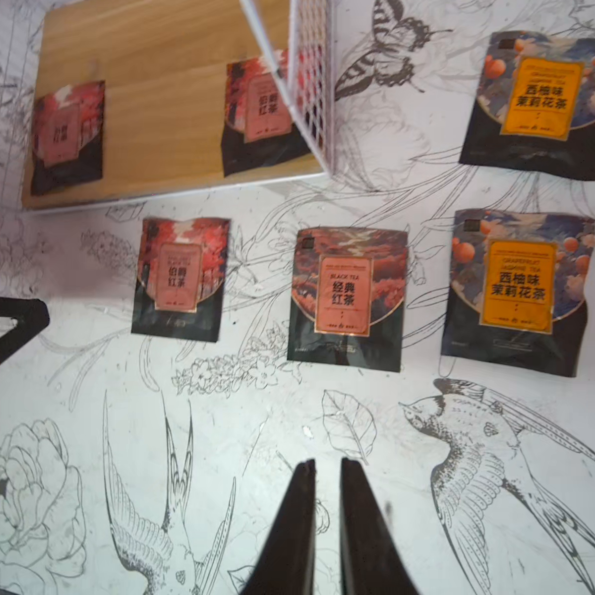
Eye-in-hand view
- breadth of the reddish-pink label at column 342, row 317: 3.7 cm.
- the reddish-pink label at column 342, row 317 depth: 22.8 cm.
